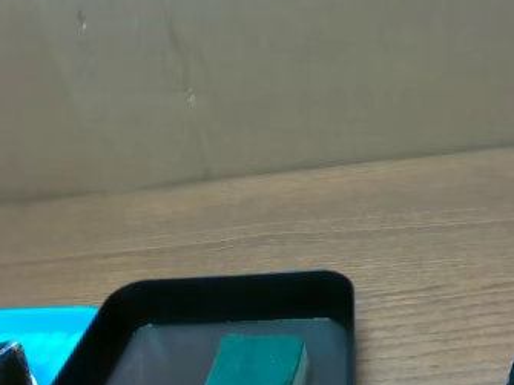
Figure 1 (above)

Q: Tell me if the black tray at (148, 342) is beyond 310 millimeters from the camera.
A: Yes
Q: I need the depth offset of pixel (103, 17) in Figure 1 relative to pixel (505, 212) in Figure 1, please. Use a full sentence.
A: Depth-wise, pixel (103, 17) in Figure 1 exceeds pixel (505, 212) in Figure 1 by 118 millimeters.
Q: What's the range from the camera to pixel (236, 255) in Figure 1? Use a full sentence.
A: The range from the camera to pixel (236, 255) in Figure 1 is 478 millimeters.
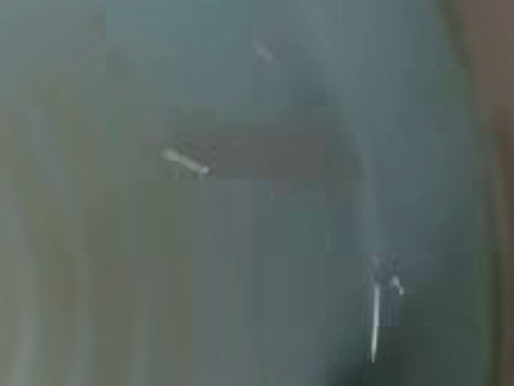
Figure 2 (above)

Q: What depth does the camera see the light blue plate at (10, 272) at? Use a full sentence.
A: The light blue plate at (10, 272) has a depth from the camera of 119 millimeters.
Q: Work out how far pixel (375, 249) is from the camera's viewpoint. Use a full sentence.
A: Pixel (375, 249) has a depth from the camera of 102 millimeters.
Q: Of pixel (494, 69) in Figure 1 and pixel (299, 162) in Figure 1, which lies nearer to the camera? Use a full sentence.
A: Of pixel (494, 69) in Figure 1 and pixel (299, 162) in Figure 1, the lower depth value goes to pixel (494, 69) in Figure 1.
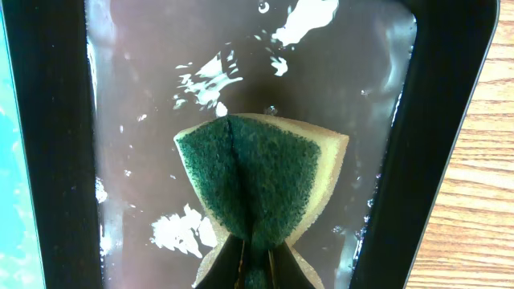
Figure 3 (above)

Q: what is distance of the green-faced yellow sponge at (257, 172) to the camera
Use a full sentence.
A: The green-faced yellow sponge at (257, 172) lies at roughly 84 millimeters from the camera.
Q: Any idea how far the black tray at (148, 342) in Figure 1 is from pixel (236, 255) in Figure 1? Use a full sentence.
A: The segment joining the black tray at (148, 342) in Figure 1 and pixel (236, 255) in Figure 1 has a length of 126 millimeters.
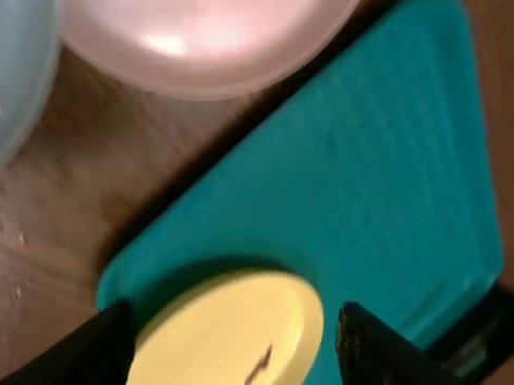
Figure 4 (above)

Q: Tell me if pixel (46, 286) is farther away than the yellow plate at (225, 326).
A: No
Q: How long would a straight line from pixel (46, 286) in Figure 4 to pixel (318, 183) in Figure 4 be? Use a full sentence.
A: The actual distance between pixel (46, 286) in Figure 4 and pixel (318, 183) in Figure 4 is close to 188 millimeters.
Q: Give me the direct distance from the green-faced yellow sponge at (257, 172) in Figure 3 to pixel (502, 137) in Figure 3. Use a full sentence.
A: The segment joining the green-faced yellow sponge at (257, 172) in Figure 3 and pixel (502, 137) in Figure 3 has a length of 160 millimeters.
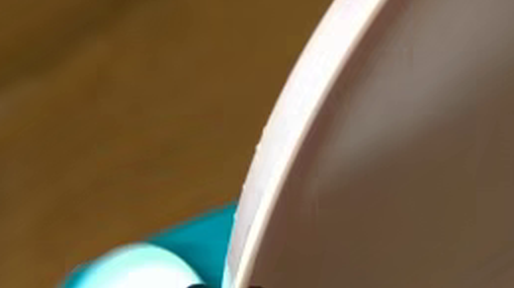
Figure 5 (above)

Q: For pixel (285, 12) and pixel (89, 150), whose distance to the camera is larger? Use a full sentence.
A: Between pixel (285, 12) and pixel (89, 150), the one lying at greater depth is pixel (89, 150).
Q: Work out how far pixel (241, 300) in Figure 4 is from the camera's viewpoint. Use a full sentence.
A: The distance from the camera to pixel (241, 300) in Figure 4 is 265 millimeters.
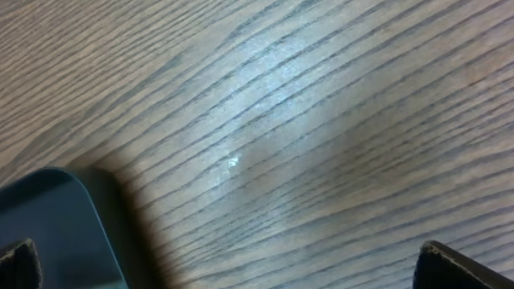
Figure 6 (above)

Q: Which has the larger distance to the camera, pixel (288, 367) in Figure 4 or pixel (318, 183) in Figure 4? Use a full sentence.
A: Of pixel (288, 367) in Figure 4 and pixel (318, 183) in Figure 4, the more distant from the viewpoint is pixel (288, 367) in Figure 4.
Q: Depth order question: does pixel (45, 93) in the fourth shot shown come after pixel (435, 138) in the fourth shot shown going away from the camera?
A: No
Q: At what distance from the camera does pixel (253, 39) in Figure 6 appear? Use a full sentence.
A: The range from the camera to pixel (253, 39) in Figure 6 is 221 millimeters.
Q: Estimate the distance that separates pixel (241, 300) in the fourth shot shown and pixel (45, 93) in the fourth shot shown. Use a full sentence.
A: From pixel (241, 300) in the fourth shot shown to pixel (45, 93) in the fourth shot shown it is 190 millimeters.
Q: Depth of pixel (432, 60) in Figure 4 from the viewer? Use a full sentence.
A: From where the picture was taken, pixel (432, 60) in Figure 4 is about 248 millimeters away.
